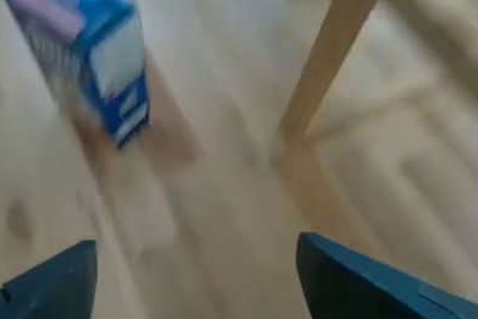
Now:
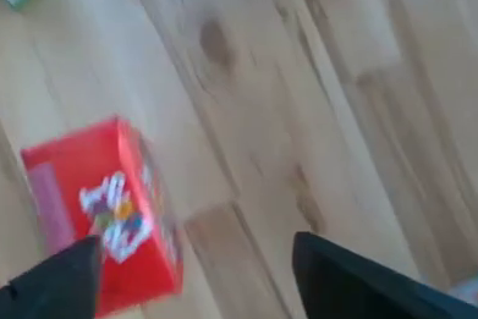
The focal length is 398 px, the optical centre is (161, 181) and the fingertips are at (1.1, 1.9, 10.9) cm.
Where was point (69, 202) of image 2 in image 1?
out of view
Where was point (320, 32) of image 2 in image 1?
[110, 213]
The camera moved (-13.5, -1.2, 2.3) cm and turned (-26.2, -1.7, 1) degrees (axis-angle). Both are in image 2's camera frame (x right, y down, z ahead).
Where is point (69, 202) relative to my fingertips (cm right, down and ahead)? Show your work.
Match in image 1: out of view, so can't triangulate
Depth ≈ 14.9 cm
Right of the camera = (x - centre x) · depth / focal length = (69 - 161) · 14.9 / 398 = -3.4 cm
Down from the camera = (y - centre y) · depth / focal length = (202 - 181) · 14.9 / 398 = 0.8 cm
From the fingertips = (right, down, depth) - fingertips = (-3.4, 0.8, 14.9) - (1.1, 1.9, 10.9) = (-4.5, -1.1, 4.0) cm
Would the fingertips close on that exact spot? no
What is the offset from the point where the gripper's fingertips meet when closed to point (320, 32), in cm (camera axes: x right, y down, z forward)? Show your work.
Match in image 1: (110, 213)
Lens distortion: small
Without the rotation = (110, 213) rotated by (26.2, 1.7, -1) degrees = (118, 25)
Parallax in x = 118 - 320 = -202 px
Pixels from centre = 118 - 161 = -43 px
Depth = (focal length · move right - pixels from centre · move ahead) / parallax = (398 · (-13.5) - (-43) · 2.3) / (-202) = (-5373 - (-98.9)) / (-202) = -5274.1 / (-202) = 26.1 cm
Right of the camera = (x - centre x) · depth / focal length = (320 - 161) · 26.1 / 398 = 10.4 cm
Down from the camera = (y - centre y) · depth / focal length = (32 - 181) · 26.1 / 398 = -9.8 cm
From the fingertips = (right, down, depth) - fingertips = (10.4, -9.8, 26.1) - (1.1, 1.9, 10.9) = (9.3, -11.7, 15.2) cm
Would the fingertips close on that exact spot? no
